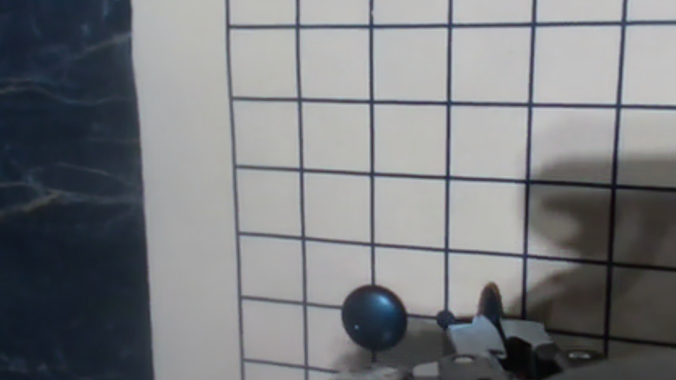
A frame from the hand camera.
the black stone at pixel x=375, y=317 distance from viewpoint: 236 millimeters.
closest between the spot at pixel x=538, y=126 and the spot at pixel x=193, y=242: The spot at pixel x=538, y=126.
the spot at pixel x=251, y=41 depth: 234 millimeters.
range to the spot at pixel x=559, y=232: 215 millimeters.
the spot at pixel x=103, y=250 z distance from camera: 269 millimeters.
the spot at pixel x=253, y=2 depth value: 231 millimeters.
the spot at pixel x=631, y=336 depth (from camera): 214 millimeters.
